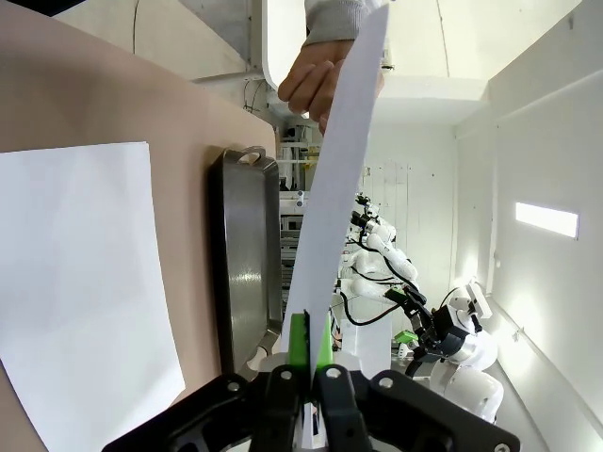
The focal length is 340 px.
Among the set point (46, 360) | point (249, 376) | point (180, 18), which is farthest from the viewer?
point (180, 18)

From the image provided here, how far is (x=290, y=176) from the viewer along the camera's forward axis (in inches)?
169.53

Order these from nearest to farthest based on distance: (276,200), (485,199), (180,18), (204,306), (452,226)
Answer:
(204,306) → (276,200) → (180,18) → (485,199) → (452,226)

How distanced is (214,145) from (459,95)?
373.0 centimetres

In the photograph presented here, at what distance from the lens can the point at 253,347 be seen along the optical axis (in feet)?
2.083

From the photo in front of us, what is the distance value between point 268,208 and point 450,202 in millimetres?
4551

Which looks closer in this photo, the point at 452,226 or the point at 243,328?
the point at 243,328

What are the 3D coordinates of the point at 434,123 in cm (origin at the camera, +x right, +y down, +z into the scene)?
(189.2, -151.2, 441.3)

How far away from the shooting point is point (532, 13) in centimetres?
299.8

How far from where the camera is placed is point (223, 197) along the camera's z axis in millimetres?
446

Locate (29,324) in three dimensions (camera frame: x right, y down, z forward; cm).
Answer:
(-18.8, 6.5, 17.6)

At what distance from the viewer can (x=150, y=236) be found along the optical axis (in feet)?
1.081

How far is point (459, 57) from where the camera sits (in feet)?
11.299

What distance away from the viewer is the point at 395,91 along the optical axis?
11.411ft

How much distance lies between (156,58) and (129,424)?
1901 millimetres

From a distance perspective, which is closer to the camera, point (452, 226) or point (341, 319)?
point (341, 319)

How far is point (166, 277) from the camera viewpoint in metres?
0.361

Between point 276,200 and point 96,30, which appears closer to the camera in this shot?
point 276,200

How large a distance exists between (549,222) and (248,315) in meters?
2.720

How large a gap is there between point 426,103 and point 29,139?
4.054 m

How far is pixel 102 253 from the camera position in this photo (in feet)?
0.846

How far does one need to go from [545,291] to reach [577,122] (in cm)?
140.0

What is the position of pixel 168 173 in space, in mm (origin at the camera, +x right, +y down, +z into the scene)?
(-149, -64, 361)
